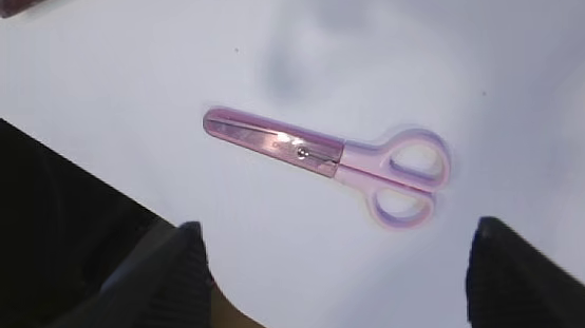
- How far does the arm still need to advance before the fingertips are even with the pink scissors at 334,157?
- Roughly 124 mm ahead of the tips.
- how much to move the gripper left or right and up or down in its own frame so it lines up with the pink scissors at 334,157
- Move 2 mm right and 45 mm down.
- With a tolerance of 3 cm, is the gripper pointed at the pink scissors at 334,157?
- No
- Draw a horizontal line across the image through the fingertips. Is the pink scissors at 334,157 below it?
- No.
